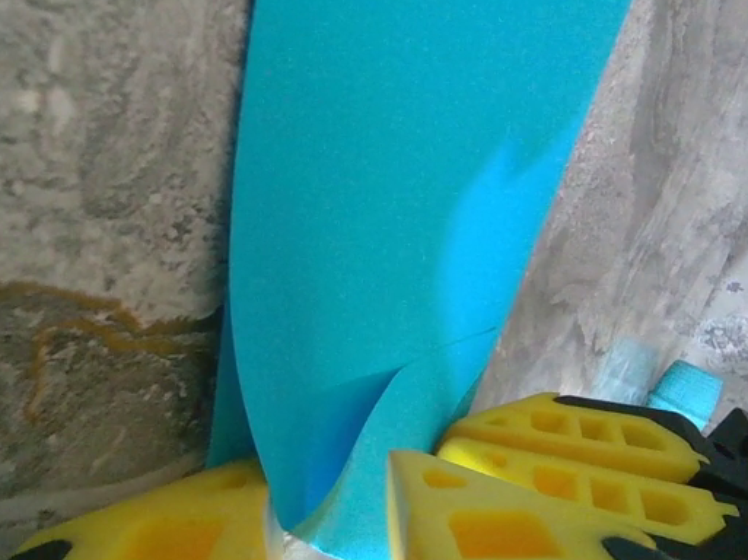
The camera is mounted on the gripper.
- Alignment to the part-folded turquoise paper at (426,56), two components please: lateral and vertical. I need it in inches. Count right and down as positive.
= 0.5, -2.5
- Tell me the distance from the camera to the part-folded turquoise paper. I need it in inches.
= 3.3
